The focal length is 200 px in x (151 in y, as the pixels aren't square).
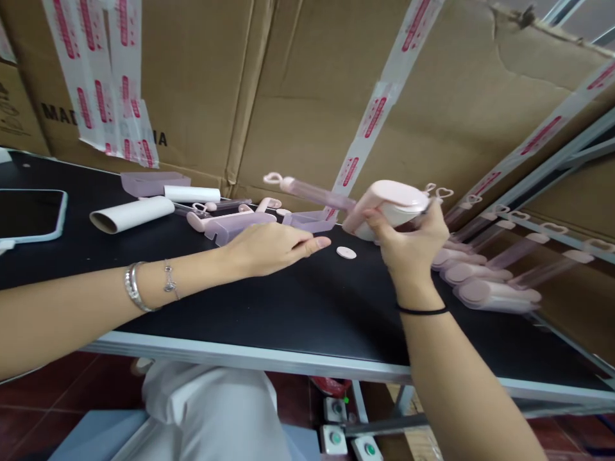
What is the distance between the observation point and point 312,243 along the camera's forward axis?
0.716 ft

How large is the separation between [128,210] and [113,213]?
1.8cm

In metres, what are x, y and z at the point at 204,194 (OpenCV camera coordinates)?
(-0.201, -0.093, 0.379)

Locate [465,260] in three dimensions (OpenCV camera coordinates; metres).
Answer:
(0.332, 0.082, 0.468)

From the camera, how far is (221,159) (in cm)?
41.8

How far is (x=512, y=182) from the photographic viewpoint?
50.9 centimetres

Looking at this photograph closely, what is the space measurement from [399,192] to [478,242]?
1.319 feet

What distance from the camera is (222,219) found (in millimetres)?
291

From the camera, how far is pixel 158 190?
34.8 centimetres

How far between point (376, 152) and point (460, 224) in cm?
32.3

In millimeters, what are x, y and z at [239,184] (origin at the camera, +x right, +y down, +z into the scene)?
(-161, -143, 463)

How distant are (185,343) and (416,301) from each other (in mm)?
227

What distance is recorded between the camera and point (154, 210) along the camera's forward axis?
0.950ft

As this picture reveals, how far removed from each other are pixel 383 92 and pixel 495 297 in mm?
486

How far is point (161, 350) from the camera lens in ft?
0.536

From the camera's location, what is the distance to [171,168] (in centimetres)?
42.1

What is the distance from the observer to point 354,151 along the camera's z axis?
0.434 metres
